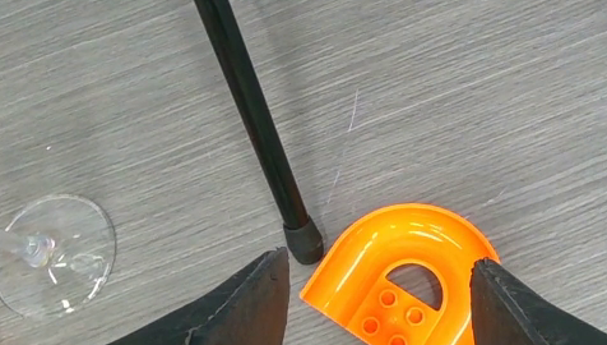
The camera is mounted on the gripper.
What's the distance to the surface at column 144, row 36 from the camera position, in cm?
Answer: Around 38.5 cm.
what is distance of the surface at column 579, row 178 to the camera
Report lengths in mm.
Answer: That's 288 mm.
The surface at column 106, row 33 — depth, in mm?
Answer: Somewhere near 392 mm.
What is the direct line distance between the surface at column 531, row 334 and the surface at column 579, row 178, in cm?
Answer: Best guess: 23.5 cm.
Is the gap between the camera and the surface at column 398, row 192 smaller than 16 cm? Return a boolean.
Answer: false
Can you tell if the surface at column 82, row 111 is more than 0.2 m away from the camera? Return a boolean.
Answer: true
